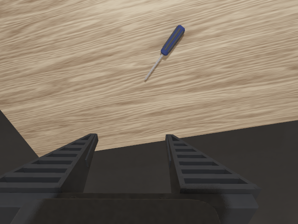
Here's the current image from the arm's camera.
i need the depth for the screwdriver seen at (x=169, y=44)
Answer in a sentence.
The screwdriver seen at (x=169, y=44) lies at roughly 31.8 cm from the camera.
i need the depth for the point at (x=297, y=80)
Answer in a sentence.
The point at (x=297, y=80) lies at roughly 36.4 cm from the camera.
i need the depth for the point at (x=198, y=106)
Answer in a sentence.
The point at (x=198, y=106) lies at roughly 40.6 cm from the camera.
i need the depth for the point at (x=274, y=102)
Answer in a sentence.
The point at (x=274, y=102) lies at roughly 39.3 cm from the camera.
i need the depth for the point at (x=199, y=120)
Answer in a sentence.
The point at (x=199, y=120) lies at roughly 42.8 cm from the camera.
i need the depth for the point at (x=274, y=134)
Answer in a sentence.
The point at (x=274, y=134) lies at roughly 121.3 cm from the camera.
